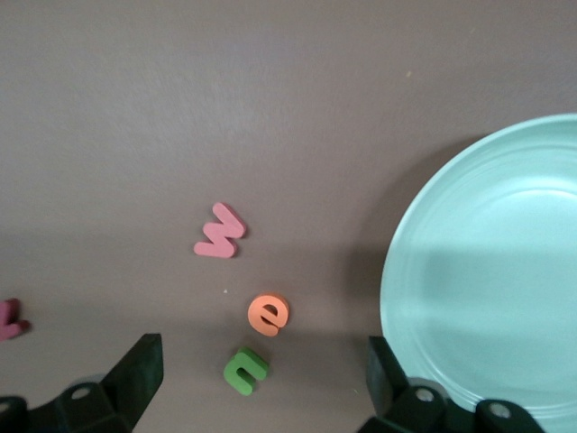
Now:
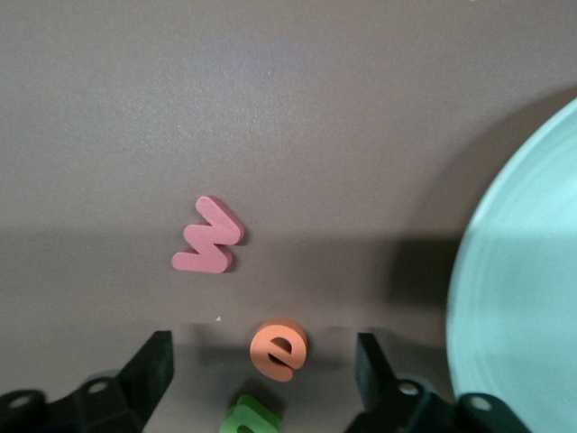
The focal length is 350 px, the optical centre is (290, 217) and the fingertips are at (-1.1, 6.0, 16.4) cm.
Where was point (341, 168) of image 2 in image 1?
[316, 186]
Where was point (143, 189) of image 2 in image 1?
[173, 196]
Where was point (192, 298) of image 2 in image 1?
[207, 275]
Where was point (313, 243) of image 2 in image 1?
[295, 238]
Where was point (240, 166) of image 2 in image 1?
[244, 181]
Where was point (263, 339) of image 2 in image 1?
[257, 306]
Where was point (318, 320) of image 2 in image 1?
[297, 293]
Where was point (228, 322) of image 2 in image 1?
[232, 293]
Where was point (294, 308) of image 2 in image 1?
[280, 284]
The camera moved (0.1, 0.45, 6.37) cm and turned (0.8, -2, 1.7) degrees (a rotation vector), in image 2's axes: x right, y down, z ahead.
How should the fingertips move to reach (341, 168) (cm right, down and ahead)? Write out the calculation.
Match in image 1: (316, 186)
Lens distortion: small
Corrected for the turn = (316, 186) rotated by (-0.8, 2, -1.7) degrees = (327, 190)
Shift in y = 190 - 168 = 22 px
Pixels from centre = 190 - 217 = -27 px
Depth = (focal length * move down - pixels from centre * move ahead) / shift = (350 * 0.45 - (-27) * 6.37) / 22 = (157.5 - (-171.99)) / 22 = 329.49 / 22 = 15.0 cm
Right of the camera = (x - centre x) * depth / focal length = (341 - 290) * 15.0 / 350 = 2.2 cm
Down from the camera = (y - centre y) * depth / focal length = (168 - 217) * 15.0 / 350 = -2.1 cm
Offset = (right, down, depth) - fingertips = (2.2, -2.1, 15.0) - (-1.1, 6.0, 16.4) = (3.3, -8.1, -1.4) cm
If I closed now, would that point be between the fingertips? no
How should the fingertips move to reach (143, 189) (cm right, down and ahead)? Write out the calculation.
Match in image 1: (173, 196)
Lens distortion: small
Corrected for the turn = (173, 196) rotated by (-0.8, 2, -1.7) degrees = (186, 204)
Shift in x = 186 - 143 = 43 px
Pixels from centre = 186 - 290 = -104 px
Depth = (focal length * move right - pixels from centre * move ahead) / shift = (350 * 0.1 - (-104) * 6.37) / 43 = (35 - (-662.48)) / 43 = 697.48 / 43 = 16.2 cm
Right of the camera = (x - centre x) * depth / focal length = (143 - 290) * 16.2 / 350 = -6.8 cm
Down from the camera = (y - centre y) * depth / focal length = (189 - 217) * 16.2 / 350 = -1.3 cm
Offset = (right, down, depth) - fingertips = (-6.8, -1.3, 16.2) - (-1.1, 6.0, 16.4) = (-5.7, -7.3, -0.2) cm
If I closed now, would that point be between the fingertips? no
